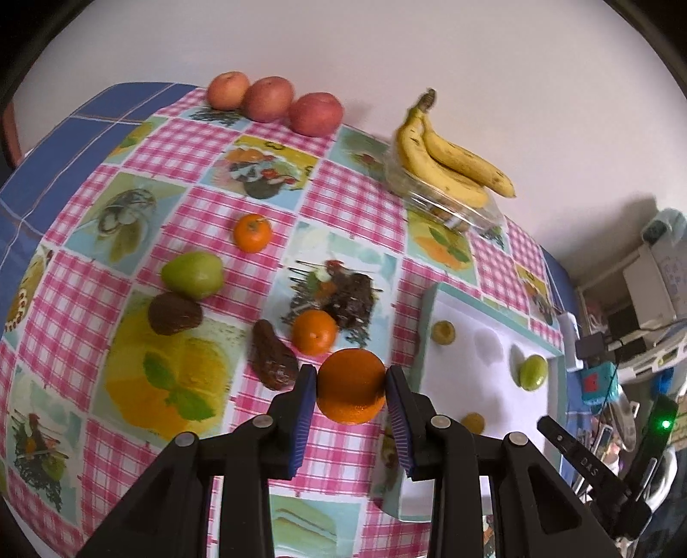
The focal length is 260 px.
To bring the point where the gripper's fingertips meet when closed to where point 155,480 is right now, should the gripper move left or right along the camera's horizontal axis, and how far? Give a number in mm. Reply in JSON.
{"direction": "left", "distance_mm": 48}

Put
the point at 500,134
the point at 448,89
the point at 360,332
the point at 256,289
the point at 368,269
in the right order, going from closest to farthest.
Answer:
the point at 256,289
the point at 360,332
the point at 368,269
the point at 448,89
the point at 500,134

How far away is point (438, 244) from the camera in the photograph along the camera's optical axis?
1.056ft

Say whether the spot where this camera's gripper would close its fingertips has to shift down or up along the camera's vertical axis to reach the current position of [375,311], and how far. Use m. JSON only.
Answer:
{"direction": "up", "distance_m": 0.025}

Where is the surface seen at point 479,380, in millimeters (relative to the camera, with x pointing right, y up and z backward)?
(148, -89, -262)

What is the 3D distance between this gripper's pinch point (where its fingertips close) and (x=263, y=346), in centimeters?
7.5

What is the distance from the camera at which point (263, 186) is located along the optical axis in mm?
257

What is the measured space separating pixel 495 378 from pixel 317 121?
0.406m

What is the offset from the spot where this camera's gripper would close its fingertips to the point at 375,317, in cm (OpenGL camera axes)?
(2.7, 2.0, -11.9)

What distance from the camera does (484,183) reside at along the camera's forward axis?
0.322m

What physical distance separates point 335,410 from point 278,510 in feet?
0.415

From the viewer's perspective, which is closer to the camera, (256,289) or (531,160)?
(256,289)

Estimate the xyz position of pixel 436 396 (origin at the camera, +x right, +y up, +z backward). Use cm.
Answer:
(8.6, -9.2, -23.5)

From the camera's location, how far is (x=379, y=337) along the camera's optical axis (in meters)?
0.243

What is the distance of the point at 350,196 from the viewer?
29.6cm

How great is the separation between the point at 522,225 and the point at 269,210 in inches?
20.64

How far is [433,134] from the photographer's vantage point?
28.1cm

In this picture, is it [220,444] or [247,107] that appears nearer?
[220,444]

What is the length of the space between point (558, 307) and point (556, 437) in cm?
37.6

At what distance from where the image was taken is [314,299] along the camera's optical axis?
0.233 meters

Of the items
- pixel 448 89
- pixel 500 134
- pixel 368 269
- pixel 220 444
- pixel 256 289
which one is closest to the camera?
pixel 220 444

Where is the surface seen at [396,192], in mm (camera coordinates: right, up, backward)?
(61, 140, -313)

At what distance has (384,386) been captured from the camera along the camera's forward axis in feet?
0.362

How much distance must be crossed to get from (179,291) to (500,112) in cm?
50.3

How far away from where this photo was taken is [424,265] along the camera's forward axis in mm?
292

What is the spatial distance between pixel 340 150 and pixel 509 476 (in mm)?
403
